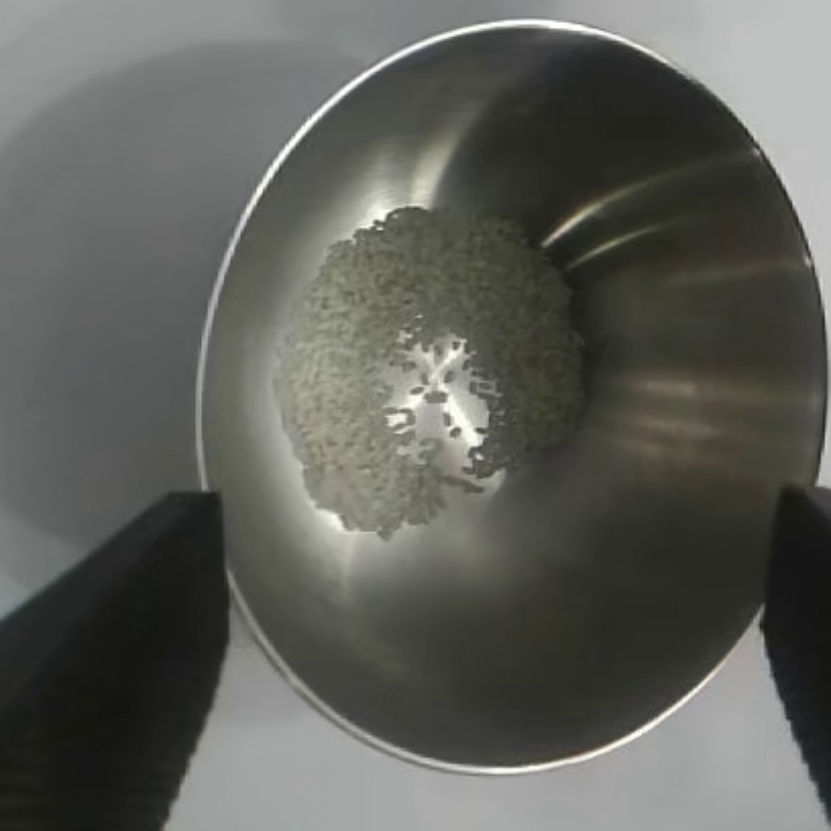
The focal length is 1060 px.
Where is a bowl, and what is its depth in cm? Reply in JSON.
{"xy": [516, 636], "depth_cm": 33.5}
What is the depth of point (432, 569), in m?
0.355
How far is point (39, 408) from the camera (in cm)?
32.9
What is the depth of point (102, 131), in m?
0.340
